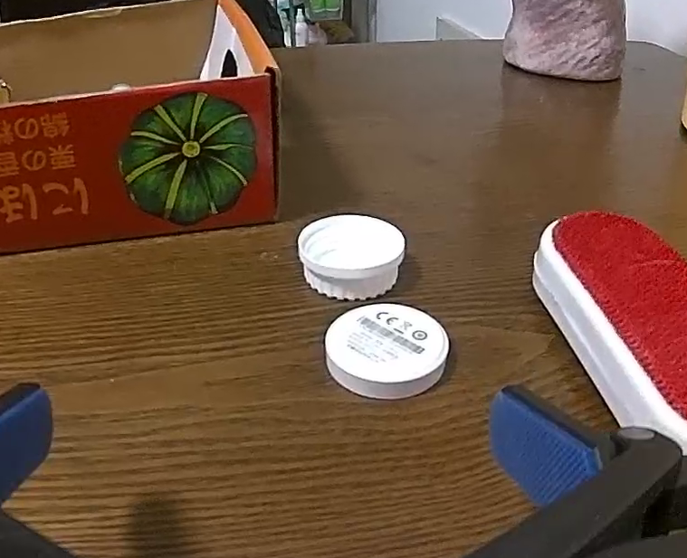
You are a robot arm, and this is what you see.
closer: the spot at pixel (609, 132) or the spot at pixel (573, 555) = spot at pixel (573, 555)
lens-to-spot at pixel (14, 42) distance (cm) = 42
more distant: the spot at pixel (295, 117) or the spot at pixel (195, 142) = spot at pixel (295, 117)
